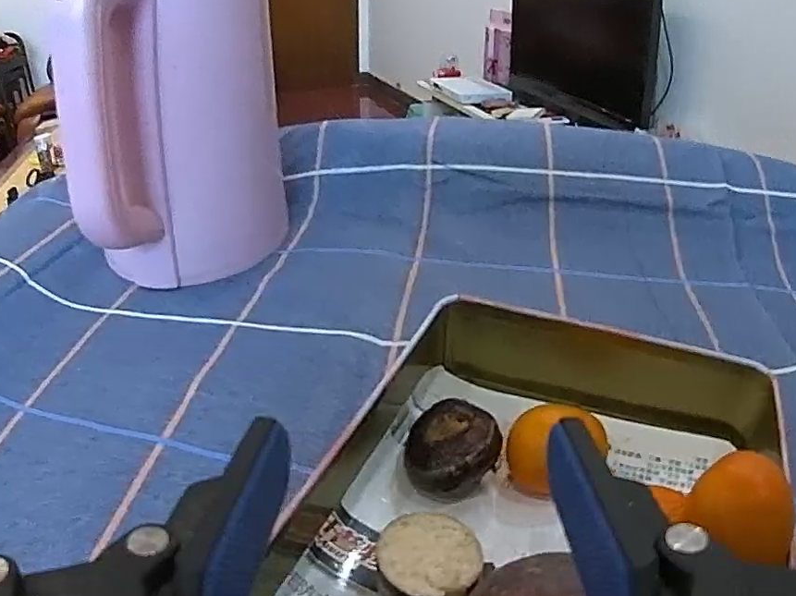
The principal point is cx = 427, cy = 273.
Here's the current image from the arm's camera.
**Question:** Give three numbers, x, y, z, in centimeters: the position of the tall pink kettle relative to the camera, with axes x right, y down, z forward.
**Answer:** [-13.6, -9.0, 28.9]

